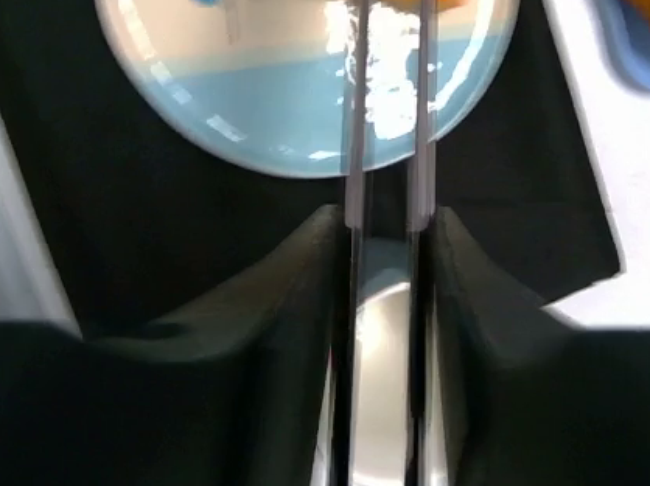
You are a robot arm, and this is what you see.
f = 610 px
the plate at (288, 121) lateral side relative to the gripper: left
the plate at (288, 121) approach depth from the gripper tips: 128 millimeters
